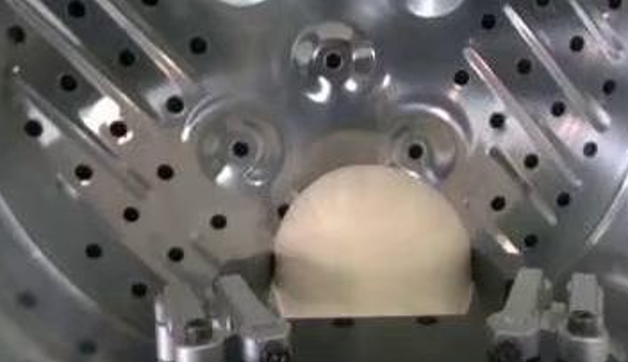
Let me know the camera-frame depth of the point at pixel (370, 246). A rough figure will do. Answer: 23 cm.
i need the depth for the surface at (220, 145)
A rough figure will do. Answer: 24 cm.
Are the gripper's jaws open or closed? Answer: Open
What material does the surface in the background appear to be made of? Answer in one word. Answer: Metal
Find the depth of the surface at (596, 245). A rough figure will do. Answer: 25 cm.
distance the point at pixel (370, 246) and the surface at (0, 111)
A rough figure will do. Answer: 15 cm.
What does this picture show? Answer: A smooth, cream-coloured dome-shaped object sits on a shiny metal surface full of small holes, with metal gripper parts at the bottom corners.
